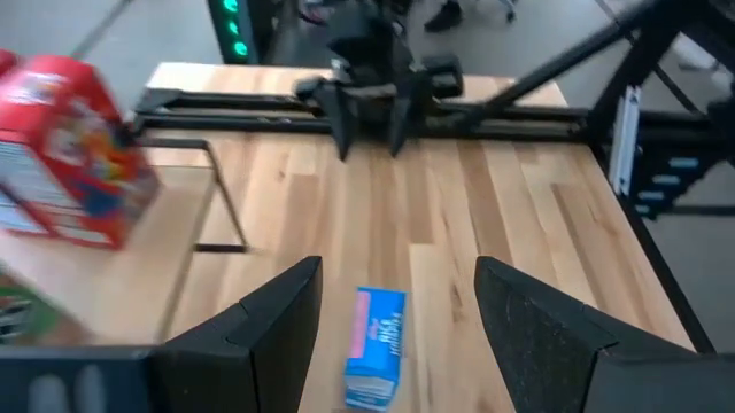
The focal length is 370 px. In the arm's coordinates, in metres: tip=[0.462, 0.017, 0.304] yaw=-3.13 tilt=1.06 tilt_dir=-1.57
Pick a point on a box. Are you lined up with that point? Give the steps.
Box: at (378, 349)
Spot straight below the gripper: below the image
Error right in the image ≈ 0.000 m
Error up in the image ≈ 0.046 m
Image right, in the arm's axes = (cos(yaw), sin(yaw)) = (cos(-3.13), sin(-3.13)) = (-1.000, -0.012)
Image up, in the arm's axes = (-sin(yaw), cos(yaw)) = (0.012, -1.000)
Move = error right · image right + error up · image up = 0.000 · (-1.000, -0.012) + 0.046 · (0.012, -1.000) = (0.001, -0.046) m
Goal = tip + move = (0.462, 0.017) + (0.001, -0.046) = (0.463, -0.029) m
Distance to move = √(0.001² + (-0.046)²) = 0.046 m
Lined up (within 0.02 m)? 0.046 ≥ 0.02, so no
